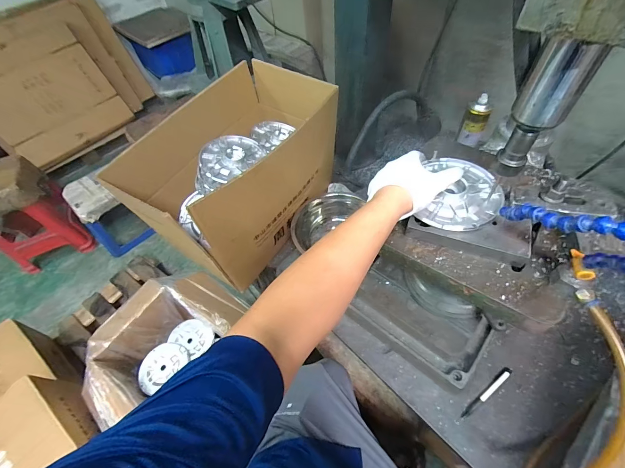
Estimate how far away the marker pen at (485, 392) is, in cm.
58.6
